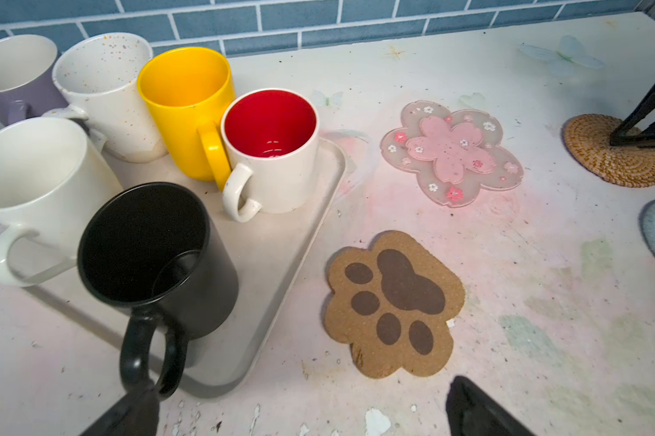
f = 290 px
(1) tool tip to the brown disc coaster at 625,166, distance please
[A] 18.3 centimeters
[B] 68.7 centimeters
[C] 44.2 centimeters
[D] 28.4 centimeters
Solution: C
(2) Question for the scene: gripper goes 7 centimeters ahead in its facing direction — is the black mug at 153,262 still beyond it?
[A] No
[B] Yes
Solution: B
(3) how much further does the gripper need to advance to be level with the tray at 269,242
[A] 59.0 centimeters
[B] 10.1 centimeters
[C] 18.1 centimeters
[D] 32.7 centimeters
Solution: C
(4) I want to know the distance between the gripper fingertips and the paw-print coaster at 395,302.
[A] 18.5 centimeters
[B] 9.4 centimeters
[C] 4.8 centimeters
Solution: A
(5) Does the tray at 269,242 appear on the left or right relative to the tool tip?
[A] left
[B] right
Solution: A
